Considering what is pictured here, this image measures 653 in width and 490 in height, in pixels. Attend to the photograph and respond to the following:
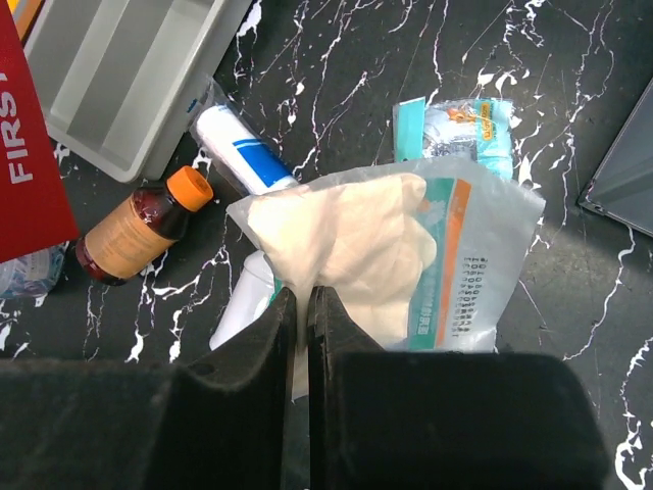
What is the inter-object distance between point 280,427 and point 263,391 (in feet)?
0.095

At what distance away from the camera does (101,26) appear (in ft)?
1.087

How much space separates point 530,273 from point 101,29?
1.247 feet

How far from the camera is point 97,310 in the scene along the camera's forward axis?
324mm

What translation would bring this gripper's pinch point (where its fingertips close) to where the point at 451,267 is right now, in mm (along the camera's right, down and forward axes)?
(60, -9, 19)

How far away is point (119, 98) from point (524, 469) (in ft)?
1.207

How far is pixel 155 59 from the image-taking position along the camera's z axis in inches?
12.47

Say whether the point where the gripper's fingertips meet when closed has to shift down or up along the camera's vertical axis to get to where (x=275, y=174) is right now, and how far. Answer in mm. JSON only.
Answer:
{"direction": "up", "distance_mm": 65}

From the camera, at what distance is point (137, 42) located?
1.007 feet

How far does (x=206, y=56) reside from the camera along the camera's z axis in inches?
11.13

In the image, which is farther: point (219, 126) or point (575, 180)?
point (219, 126)

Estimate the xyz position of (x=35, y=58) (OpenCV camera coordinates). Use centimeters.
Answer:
(-23.0, -14.9, 31.2)

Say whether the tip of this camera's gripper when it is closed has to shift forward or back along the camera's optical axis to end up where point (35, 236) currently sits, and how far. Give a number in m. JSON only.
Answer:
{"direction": "forward", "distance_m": 0.048}

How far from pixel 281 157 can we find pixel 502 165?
147 mm

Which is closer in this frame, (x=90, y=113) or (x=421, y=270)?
(x=421, y=270)

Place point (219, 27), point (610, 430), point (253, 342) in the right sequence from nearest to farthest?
point (610, 430) < point (253, 342) < point (219, 27)

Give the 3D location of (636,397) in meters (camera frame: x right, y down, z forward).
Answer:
(0.177, 0.085, 0.227)

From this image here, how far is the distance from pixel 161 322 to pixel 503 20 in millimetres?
318

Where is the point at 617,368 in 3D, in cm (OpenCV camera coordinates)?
(16.8, 6.9, 23.0)

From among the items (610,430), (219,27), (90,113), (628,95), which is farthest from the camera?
(90,113)

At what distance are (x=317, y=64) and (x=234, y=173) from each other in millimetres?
99

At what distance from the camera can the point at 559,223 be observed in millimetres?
240

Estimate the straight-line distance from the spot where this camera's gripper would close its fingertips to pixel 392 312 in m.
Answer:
0.036

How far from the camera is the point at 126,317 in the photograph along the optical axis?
1.039ft

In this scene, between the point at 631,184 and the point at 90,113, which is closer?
the point at 631,184

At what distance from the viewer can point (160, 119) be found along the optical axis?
274 millimetres

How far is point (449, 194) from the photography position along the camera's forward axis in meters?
0.155
